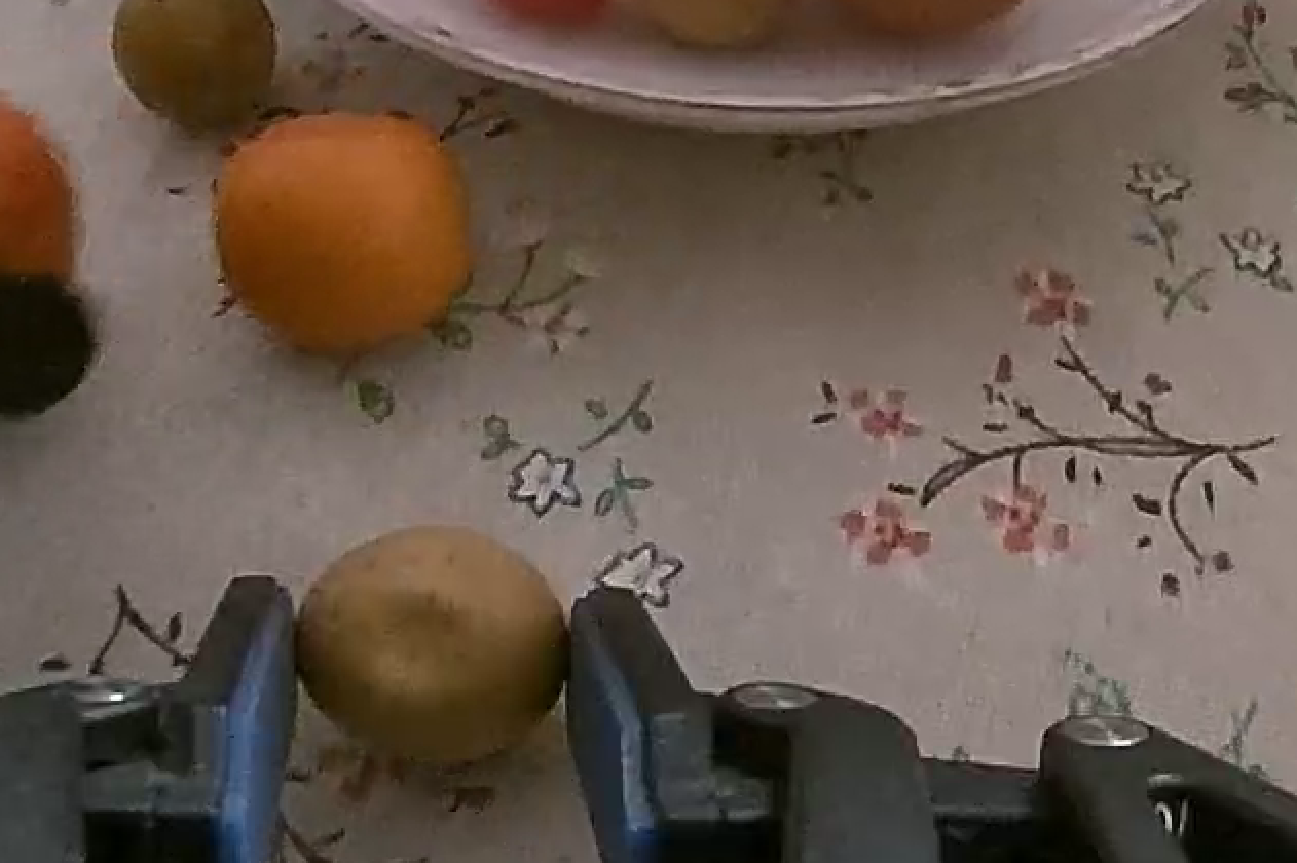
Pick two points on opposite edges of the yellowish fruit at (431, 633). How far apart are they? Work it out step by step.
Actual span ≈ 2.3 cm
Endpoints: (431, 527), (431, 769)
Apparent span = 769 − 527 = 242 px
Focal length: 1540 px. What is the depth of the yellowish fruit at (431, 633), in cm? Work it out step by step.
Distance from the camera = focal length × actual span / apparent span = 1540 × 2.3 / 242 = 14.6 cm
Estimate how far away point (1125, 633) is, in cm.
16.9
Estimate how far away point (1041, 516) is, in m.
0.18
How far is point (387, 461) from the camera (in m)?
0.20
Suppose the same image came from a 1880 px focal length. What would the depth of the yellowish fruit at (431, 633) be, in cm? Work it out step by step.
Distance from the camera = focal length × actual span / apparent span = 1880 × 2.3 / 242 = 17.9 cm
